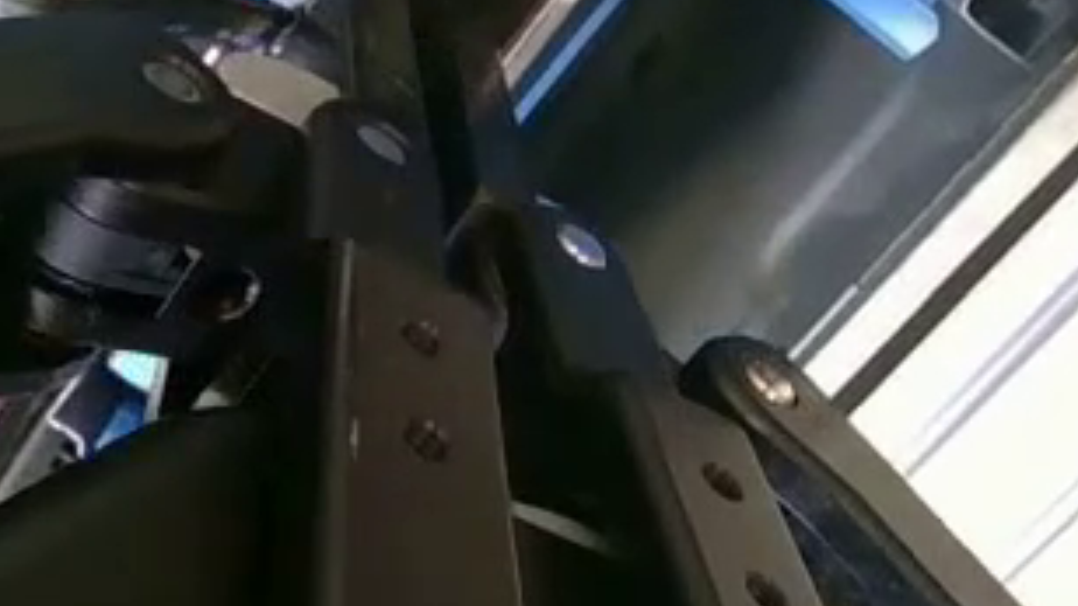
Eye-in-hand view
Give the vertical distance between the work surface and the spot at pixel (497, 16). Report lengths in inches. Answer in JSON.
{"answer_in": 5.7}
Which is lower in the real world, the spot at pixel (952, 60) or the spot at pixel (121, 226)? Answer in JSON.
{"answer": "spot at pixel (952, 60)"}
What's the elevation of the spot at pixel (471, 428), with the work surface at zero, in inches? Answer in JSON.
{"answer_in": 9.0}
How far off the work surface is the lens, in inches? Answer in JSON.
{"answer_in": 12.0}
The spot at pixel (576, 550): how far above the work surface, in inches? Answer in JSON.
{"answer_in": 8.9}
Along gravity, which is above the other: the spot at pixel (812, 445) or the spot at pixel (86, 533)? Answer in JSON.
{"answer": "spot at pixel (86, 533)"}
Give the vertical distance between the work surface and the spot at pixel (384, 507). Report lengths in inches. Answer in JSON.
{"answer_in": 9.4}
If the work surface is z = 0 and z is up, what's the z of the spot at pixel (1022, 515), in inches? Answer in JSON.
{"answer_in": 0.0}
